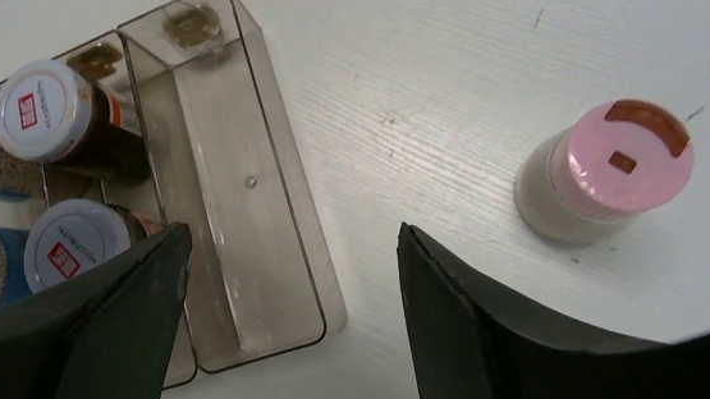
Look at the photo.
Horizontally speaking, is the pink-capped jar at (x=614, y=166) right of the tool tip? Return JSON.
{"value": true}
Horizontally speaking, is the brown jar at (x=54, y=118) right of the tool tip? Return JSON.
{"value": false}
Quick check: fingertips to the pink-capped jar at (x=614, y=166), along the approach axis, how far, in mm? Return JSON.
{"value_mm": 50}
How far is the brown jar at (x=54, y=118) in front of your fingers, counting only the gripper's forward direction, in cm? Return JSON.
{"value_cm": 12.6}
